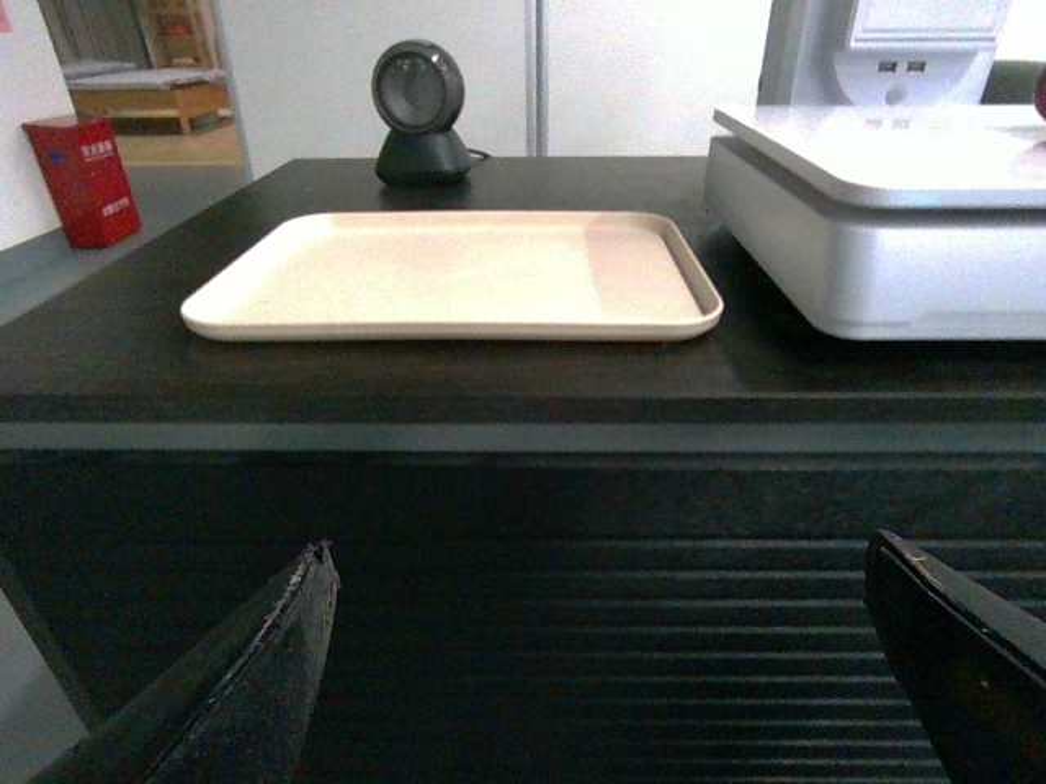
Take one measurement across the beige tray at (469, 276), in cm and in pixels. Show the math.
True span: about 30.4 cm
Edge pixels: (218, 276), (705, 276)
Apparent span = 705 - 218 = 487 px
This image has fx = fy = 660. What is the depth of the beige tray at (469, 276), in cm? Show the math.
Distance = focal length * true span / apparent span = 660 * 30.4 / 487 = 41.2 cm
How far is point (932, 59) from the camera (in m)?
0.551
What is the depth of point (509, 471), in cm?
32.0
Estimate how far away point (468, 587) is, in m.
0.355
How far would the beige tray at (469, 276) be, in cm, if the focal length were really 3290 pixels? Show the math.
Distance = focal length * true span / apparent span = 3290 * 30.4 / 487 = 205.4 cm
